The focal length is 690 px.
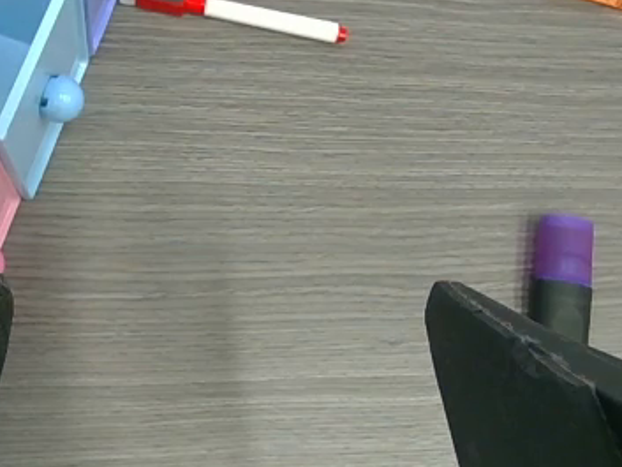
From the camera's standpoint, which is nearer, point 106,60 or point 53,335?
point 53,335

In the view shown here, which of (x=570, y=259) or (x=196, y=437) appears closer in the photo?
(x=196, y=437)

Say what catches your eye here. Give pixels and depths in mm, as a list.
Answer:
- purple highlighter (562, 265): 329 mm
- red-capped pen (231, 11): 332 mm

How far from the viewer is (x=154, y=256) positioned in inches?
11.84

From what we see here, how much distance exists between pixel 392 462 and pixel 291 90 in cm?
17.6

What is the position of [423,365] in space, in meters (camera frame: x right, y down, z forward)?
(0.050, 0.059, 0.319)

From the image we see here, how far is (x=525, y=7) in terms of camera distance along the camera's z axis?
38.1cm

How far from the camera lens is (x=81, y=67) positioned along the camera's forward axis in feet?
1.000

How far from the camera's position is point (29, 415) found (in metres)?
0.273

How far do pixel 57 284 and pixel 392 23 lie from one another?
211 millimetres

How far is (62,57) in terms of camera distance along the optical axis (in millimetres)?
265

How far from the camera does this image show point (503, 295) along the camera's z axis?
1.106 feet

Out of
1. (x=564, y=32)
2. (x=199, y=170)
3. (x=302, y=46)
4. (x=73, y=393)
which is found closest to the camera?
(x=73, y=393)

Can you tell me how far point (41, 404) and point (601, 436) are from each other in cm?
24.1

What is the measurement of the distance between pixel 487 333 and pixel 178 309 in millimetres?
197

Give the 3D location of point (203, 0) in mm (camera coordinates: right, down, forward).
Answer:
(-52, -113, 328)

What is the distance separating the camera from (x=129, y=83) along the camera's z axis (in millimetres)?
317

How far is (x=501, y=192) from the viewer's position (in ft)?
1.149
